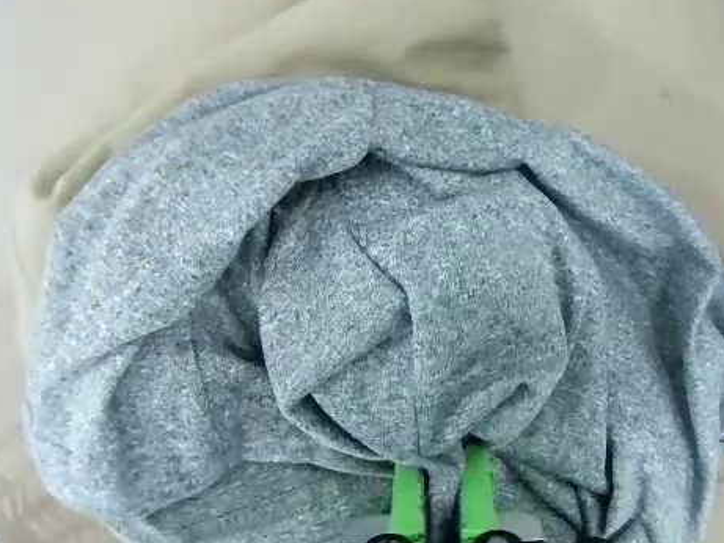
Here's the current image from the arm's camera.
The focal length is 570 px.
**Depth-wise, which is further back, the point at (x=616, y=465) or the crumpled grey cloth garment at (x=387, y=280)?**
the point at (x=616, y=465)

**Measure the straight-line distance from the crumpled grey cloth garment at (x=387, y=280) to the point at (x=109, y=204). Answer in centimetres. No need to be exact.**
7 centimetres

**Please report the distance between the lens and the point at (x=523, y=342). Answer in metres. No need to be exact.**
0.12 metres

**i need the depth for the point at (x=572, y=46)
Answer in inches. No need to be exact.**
7 inches

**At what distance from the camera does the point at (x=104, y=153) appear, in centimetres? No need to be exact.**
14 centimetres

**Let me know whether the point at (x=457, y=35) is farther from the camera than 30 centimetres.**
no

